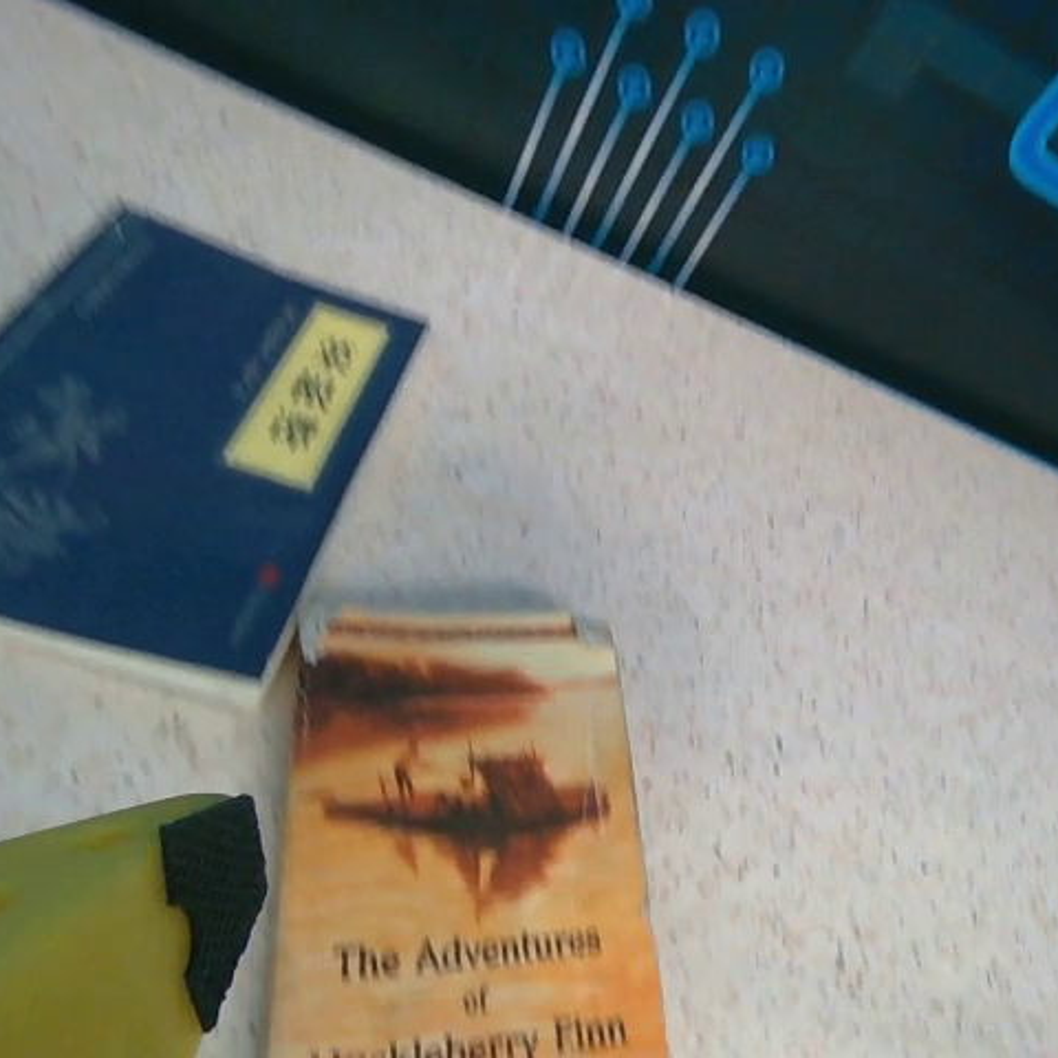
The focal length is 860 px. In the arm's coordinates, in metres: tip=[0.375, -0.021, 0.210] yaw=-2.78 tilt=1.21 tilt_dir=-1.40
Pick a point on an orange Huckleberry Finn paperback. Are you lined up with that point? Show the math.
Orange Huckleberry Finn paperback: pixel (472, 860)
Going straight down, the gripper lands: below the picture
Offset right in the picture ≈ 0.023 m
Offset up in the picture ≈ 0.053 m
Picture right, in the arm's axes = (cos(yaw), sin(yaw)) = (cos(-2.78), sin(-2.78)) = (-0.935, -0.354)
Picture up, in the arm's axes = (-sin(yaw), cos(yaw)) = (0.354, -0.935)
Move = offset right * picture right + offset up * picture up = 0.023 * (-0.935, -0.354) + 0.053 * (0.354, -0.935) = (-0.003, -0.058) m
New position = tip + move = (0.375, -0.021) + (-0.003, -0.058) = (0.372, -0.079) m
Length of the move = sqrt((-0.003)^2 + (-0.058)^2) = 0.058 m
Lined up (within 0.02 m)? 0.058 >= 0.02, so no
